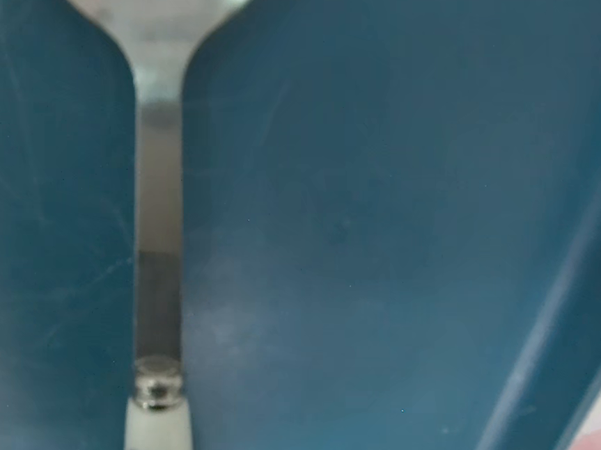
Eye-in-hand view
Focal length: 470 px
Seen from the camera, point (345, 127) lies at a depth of 7.4 cm.
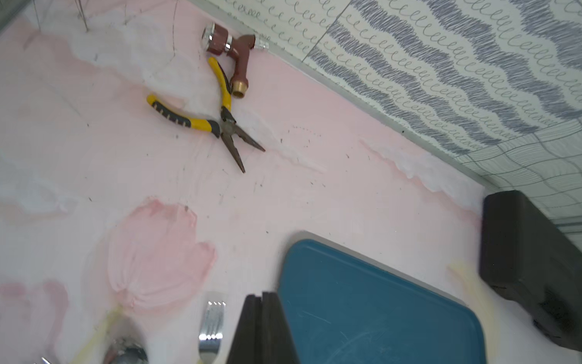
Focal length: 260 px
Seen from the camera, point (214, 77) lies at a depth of 35.0 cm.
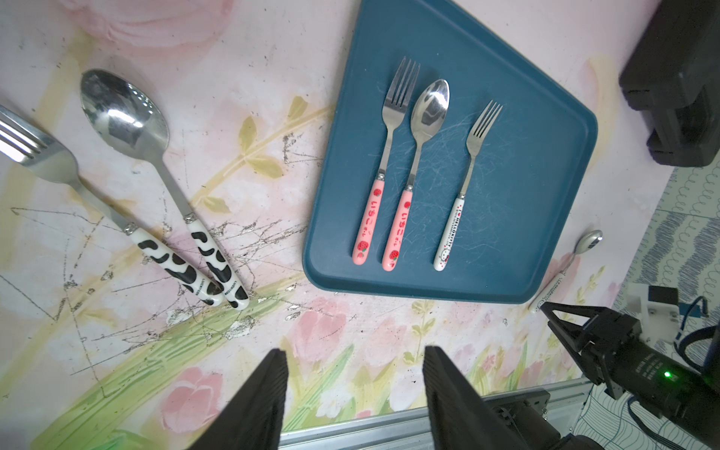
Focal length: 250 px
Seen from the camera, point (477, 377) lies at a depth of 41.2 cm.
